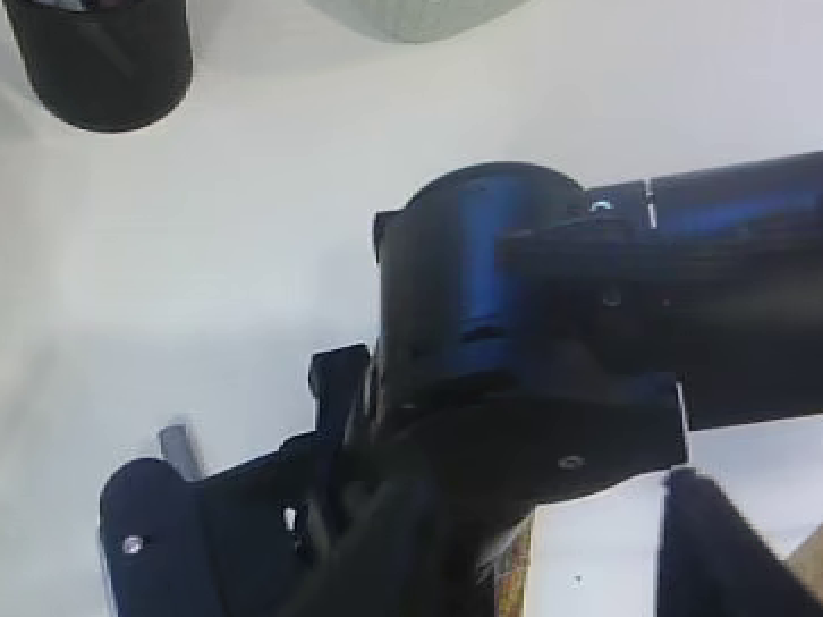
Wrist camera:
fingertip-to-black pen holder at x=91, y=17 lateral offset	left: 8 inches
forward reach from the gripper tips to the black pen holder	15 inches
